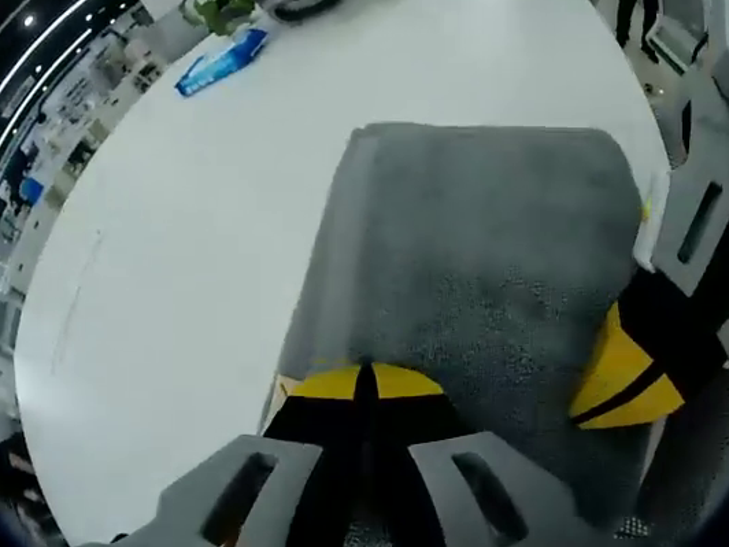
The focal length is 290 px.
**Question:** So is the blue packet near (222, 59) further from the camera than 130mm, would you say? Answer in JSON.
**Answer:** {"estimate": true}

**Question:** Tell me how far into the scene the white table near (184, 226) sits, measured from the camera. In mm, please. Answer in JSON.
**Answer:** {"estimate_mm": 216}

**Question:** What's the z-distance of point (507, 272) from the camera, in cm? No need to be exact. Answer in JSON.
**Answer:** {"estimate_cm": 12}

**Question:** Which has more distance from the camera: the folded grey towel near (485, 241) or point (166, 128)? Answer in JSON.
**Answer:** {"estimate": "point (166, 128)"}

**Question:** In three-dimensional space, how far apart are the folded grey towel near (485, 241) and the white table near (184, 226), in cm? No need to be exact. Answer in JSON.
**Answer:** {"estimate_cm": 23}

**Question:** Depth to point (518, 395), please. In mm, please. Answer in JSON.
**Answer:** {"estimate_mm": 102}

